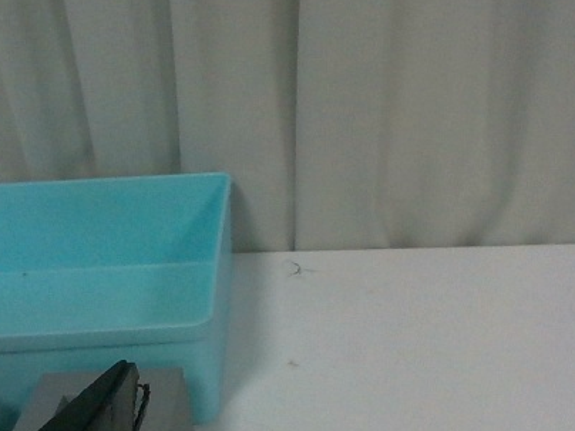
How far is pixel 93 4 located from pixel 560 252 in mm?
529

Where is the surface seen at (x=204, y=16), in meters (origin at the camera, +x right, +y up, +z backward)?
(-0.070, 0.169, -0.489)

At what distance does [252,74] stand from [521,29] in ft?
0.80

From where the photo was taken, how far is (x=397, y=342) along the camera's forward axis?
49.7 centimetres

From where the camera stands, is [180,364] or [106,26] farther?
[106,26]

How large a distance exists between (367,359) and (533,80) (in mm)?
300

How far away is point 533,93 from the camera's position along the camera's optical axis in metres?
0.53

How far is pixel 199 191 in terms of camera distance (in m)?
0.57

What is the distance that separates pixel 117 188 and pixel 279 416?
0.28m

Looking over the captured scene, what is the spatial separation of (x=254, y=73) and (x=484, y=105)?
222 millimetres

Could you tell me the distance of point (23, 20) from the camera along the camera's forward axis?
0.50 m

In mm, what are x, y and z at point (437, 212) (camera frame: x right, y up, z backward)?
(163, 3, -613)

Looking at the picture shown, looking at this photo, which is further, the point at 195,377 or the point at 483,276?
the point at 483,276

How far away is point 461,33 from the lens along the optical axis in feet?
1.67

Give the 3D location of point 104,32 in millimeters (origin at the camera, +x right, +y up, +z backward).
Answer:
(-159, 160, -501)

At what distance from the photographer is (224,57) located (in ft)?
1.68

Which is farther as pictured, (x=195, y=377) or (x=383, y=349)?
(x=383, y=349)

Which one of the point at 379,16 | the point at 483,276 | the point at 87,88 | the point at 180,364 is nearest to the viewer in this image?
the point at 180,364

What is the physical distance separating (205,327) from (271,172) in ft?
0.80

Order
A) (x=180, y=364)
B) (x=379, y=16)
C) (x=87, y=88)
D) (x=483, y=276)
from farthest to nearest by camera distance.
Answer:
(x=483, y=276), (x=87, y=88), (x=379, y=16), (x=180, y=364)

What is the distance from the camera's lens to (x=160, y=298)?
1.819ft

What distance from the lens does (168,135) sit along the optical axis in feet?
1.85

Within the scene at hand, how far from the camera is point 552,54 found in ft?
1.68
